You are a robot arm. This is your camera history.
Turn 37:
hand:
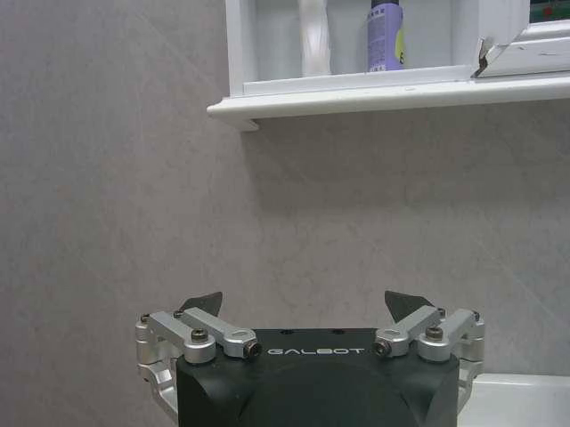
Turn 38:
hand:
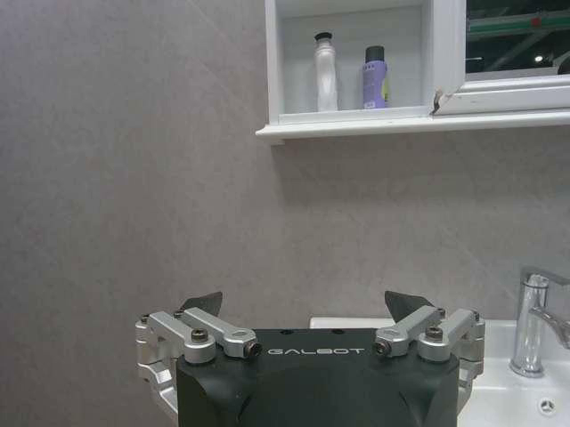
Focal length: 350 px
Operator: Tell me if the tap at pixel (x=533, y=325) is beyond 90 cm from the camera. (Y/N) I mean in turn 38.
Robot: N.
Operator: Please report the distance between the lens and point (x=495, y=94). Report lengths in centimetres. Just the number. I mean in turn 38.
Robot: 55.0
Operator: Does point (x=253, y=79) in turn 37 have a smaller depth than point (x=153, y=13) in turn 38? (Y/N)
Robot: Y.
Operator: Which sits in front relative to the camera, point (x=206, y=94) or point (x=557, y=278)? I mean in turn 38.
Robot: point (x=557, y=278)
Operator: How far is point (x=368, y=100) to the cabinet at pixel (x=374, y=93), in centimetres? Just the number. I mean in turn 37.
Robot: 1.0
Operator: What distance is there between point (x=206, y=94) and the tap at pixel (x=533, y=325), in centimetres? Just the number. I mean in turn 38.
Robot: 77.0
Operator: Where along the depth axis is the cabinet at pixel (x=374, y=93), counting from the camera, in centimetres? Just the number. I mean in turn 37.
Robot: 37.3
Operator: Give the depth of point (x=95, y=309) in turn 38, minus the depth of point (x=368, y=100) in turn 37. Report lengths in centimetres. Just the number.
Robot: 46.8
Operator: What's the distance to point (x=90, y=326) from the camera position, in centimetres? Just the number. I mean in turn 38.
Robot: 84.8
